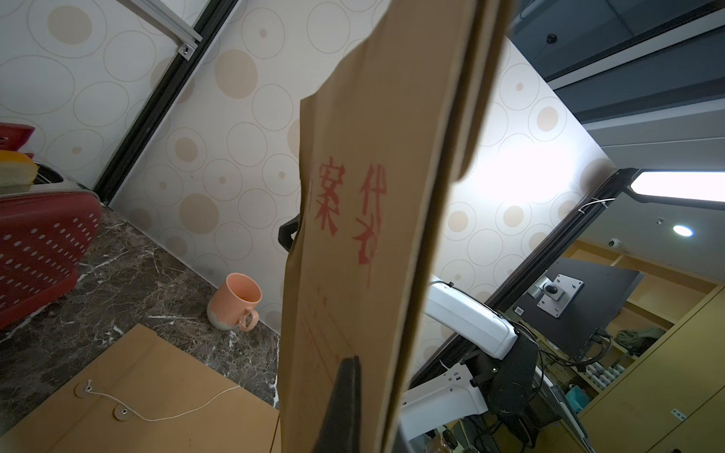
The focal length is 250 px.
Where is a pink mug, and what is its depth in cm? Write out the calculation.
Position in the image: (235, 302)
Opposite edges: (210, 299), (258, 304)
Size in the image = √((258 - 210)² + (304 - 299)²) = 48 px
True size ≈ 10.7 cm
Depth = focal length × true size / size in the image = 250 × 10.7 / 48 = 55.7 cm
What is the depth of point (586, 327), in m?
0.60
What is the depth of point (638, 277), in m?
0.56
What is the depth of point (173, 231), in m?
0.70
